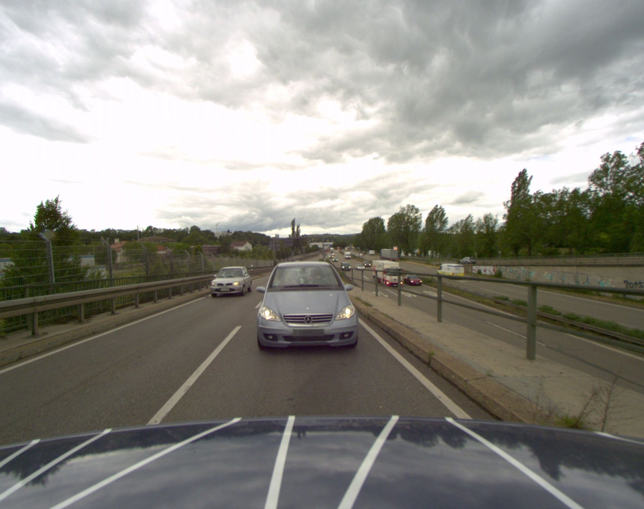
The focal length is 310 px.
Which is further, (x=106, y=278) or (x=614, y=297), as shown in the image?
(x=614, y=297)

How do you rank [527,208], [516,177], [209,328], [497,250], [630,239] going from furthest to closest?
1. [497,250]
2. [516,177]
3. [527,208]
4. [630,239]
5. [209,328]

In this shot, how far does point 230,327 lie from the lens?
310 inches

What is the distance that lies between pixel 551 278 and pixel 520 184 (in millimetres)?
34168

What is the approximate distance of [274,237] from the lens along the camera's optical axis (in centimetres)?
6907

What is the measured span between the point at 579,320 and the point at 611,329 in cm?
237

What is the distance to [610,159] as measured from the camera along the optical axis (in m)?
50.2

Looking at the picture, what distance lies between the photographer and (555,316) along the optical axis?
83.0 feet

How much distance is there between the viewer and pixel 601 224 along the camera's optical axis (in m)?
59.4

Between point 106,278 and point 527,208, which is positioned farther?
point 527,208

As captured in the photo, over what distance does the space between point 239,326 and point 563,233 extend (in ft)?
207

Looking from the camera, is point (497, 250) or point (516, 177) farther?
point (497, 250)

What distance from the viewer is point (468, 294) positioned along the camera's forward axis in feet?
121

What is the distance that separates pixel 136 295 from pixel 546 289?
1925 inches

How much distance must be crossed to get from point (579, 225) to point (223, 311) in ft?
238

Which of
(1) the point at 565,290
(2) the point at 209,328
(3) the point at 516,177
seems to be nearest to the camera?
(2) the point at 209,328

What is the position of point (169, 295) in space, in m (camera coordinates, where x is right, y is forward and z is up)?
(-6.47, 12.15, -1.73)

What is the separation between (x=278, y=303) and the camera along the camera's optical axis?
5.37m

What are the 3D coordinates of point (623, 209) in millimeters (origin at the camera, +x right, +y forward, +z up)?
(40839, 46999, 6117)

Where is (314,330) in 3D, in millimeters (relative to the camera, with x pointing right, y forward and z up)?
(-169, 4858, -1208)

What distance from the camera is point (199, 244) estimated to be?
1028 inches

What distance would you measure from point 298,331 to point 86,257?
765 cm

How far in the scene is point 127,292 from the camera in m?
8.76
